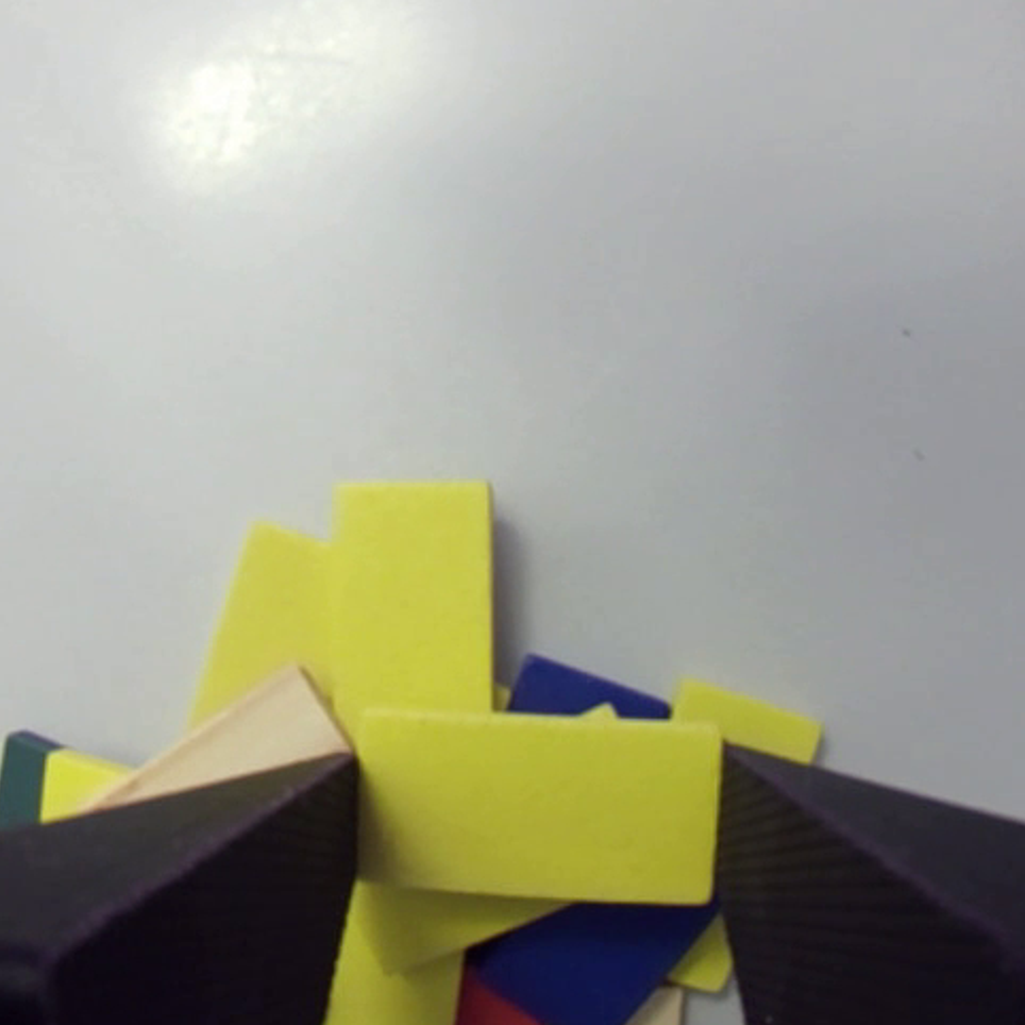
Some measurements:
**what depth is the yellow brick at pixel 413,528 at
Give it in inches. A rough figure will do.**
5 in

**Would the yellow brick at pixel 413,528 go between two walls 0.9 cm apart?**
No

